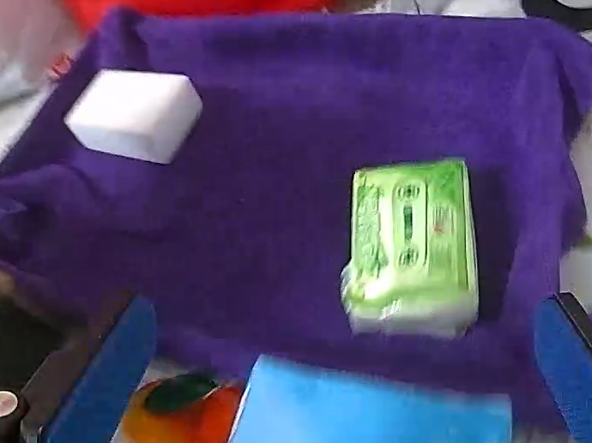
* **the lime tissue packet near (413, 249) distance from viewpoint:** 211 mm
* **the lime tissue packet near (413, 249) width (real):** 53 mm
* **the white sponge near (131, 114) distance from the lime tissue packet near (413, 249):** 193 mm
